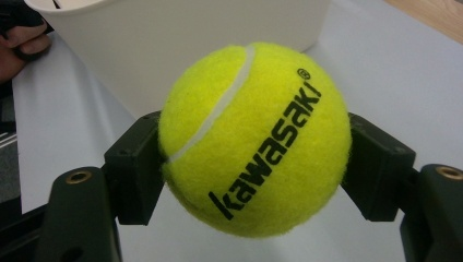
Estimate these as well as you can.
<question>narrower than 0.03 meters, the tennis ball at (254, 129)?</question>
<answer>No</answer>
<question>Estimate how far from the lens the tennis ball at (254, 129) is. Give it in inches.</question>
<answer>2.6 inches</answer>
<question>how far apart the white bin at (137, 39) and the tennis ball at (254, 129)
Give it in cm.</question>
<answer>12.4 centimeters</answer>
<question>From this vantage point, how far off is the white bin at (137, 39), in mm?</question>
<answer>152 millimeters</answer>
